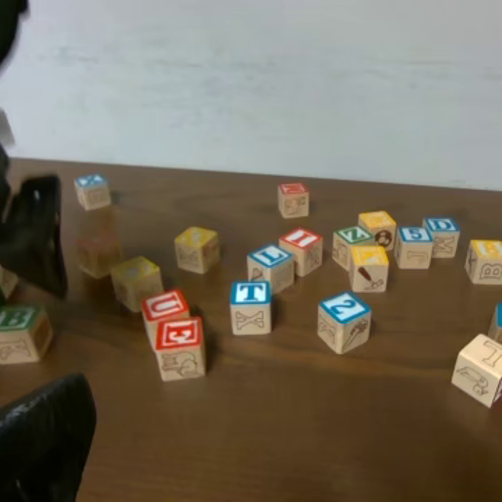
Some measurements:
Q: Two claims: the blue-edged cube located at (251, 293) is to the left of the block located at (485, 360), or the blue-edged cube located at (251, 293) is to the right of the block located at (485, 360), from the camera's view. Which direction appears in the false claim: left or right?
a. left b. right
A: b
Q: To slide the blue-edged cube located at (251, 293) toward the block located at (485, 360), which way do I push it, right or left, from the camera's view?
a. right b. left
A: a
